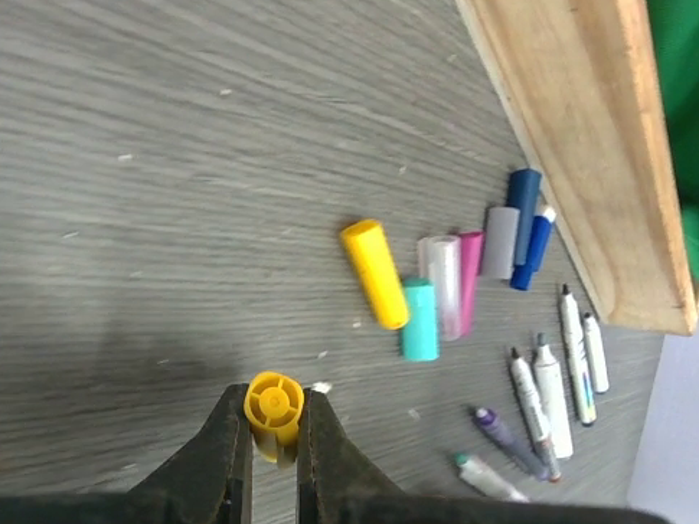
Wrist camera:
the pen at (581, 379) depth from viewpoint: 0.359 metres
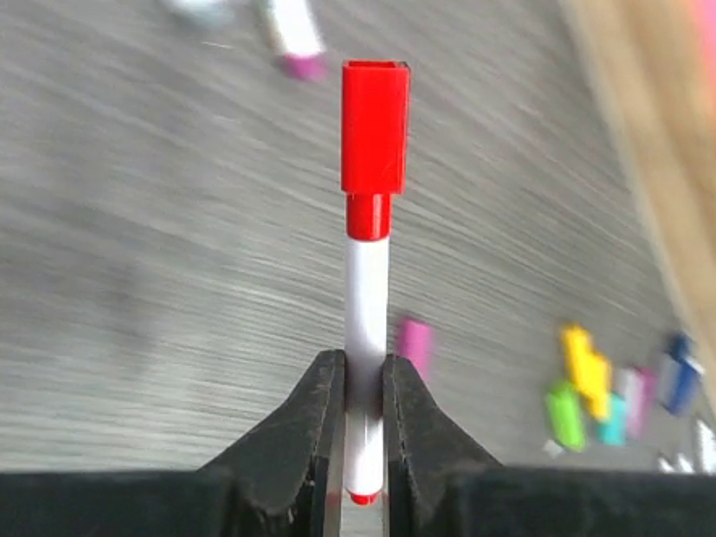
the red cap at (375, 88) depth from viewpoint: 0.111 metres
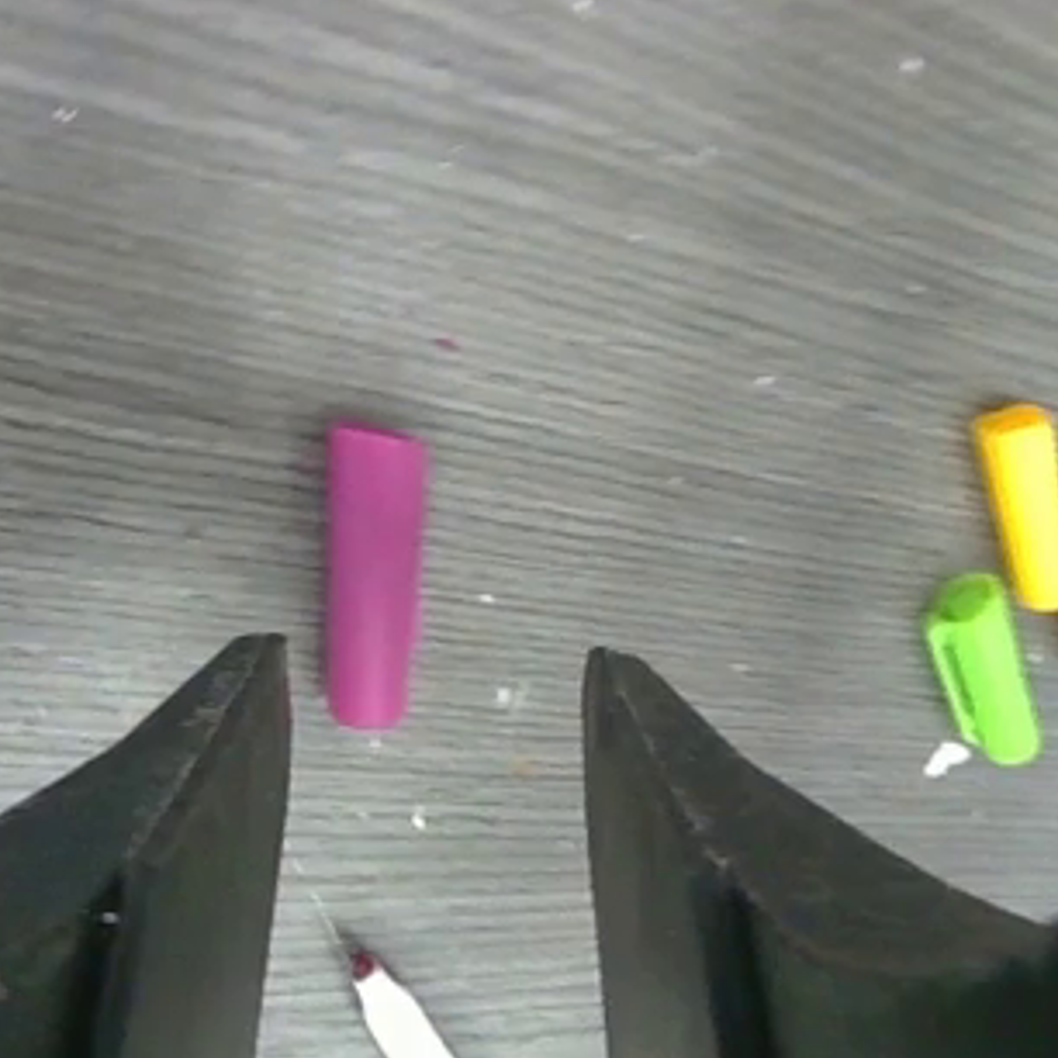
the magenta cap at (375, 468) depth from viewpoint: 0.171 metres
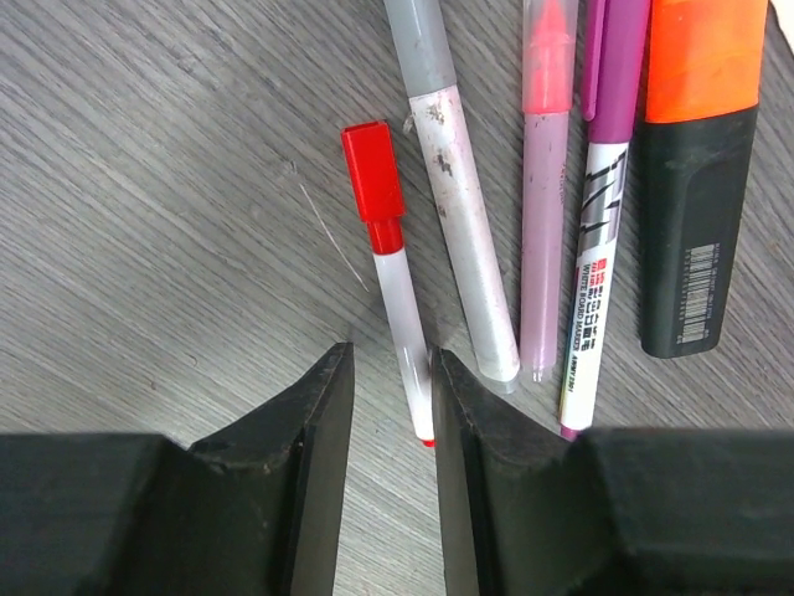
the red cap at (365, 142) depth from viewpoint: 0.121 metres
